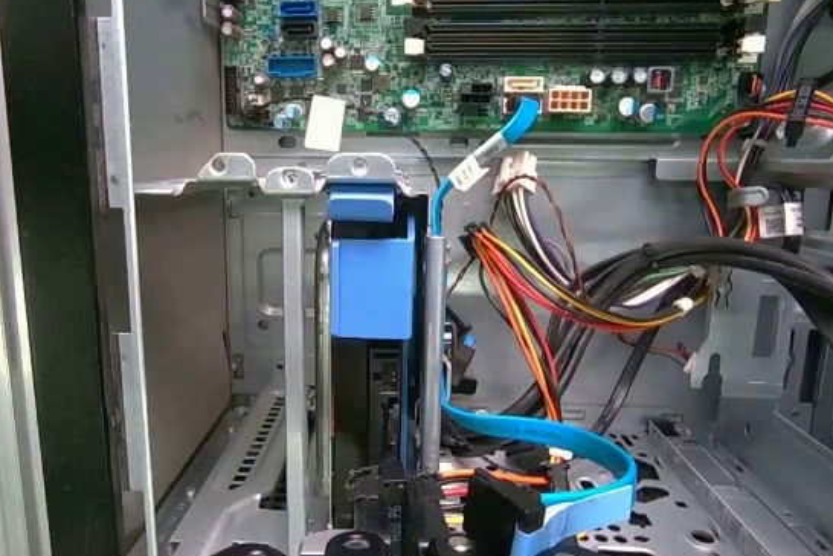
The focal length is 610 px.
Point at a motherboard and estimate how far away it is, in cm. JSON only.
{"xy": [423, 9], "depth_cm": 27.1}
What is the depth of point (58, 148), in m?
0.143
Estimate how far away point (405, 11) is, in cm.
27.7
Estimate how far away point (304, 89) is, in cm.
28.9
